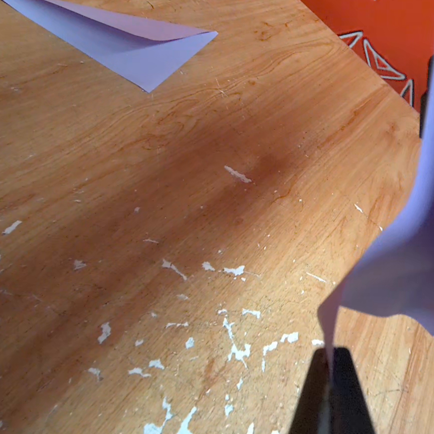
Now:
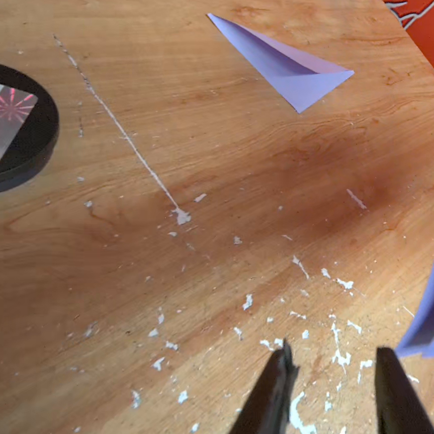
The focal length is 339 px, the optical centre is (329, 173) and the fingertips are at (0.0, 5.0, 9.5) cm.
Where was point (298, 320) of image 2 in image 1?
[178, 330]
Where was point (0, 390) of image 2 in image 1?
out of view
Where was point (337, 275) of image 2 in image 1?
[223, 264]
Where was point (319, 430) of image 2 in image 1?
out of view
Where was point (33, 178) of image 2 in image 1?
out of view
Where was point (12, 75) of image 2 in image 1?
out of view
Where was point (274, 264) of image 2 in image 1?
[137, 277]
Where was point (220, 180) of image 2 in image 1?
[41, 198]
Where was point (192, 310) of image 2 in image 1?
[20, 370]
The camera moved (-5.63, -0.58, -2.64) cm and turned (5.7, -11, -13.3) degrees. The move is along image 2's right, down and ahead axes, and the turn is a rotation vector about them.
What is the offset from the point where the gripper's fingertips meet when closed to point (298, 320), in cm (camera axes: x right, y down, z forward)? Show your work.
Same point in image 1: (178, 330)
Lens distortion: small
Without the rotation = (178, 330) rotated by (-5.7, 11, 13.3) degrees = (211, 328)
Parallax in x = 211 - 298 = -87 px
Pixels from centre = 211 - 329 = -118 px
Depth = (focal length * move right - pixels from centre * move ahead) / parallax = (339 * (-5.63) - (-118) * (-2.64)) / (-87) = (-1908.57 - 311.52) / (-87) = -2220.09 / (-87) = 25.5 cm
Right of the camera ≈ -2.4 cm
Down from the camera ≈ 10.4 cm
From the fingertips = (right, down, depth) - fingertips = (-2.4, 10.4, 25.5) - (0.0, 5.0, 9.5) = (-2.4, 5.4, 16.0) cm
Is that point where the fingertips would close? no
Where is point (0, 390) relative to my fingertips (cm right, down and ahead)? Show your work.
Same point in image 1: out of view, so can't triangulate
Depth by eye ≈ 16.4 cm
Right of the camera ≈ -16.0 cm
Down from the camera ≈ 9.9 cm
From the fingertips = (right, down, depth) - fingertips = (-16.0, 9.9, 16.4) - (0.0, 5.0, 9.5) = (-16.0, 4.9, 6.9) cm
Is that point where the fingertips would close? no
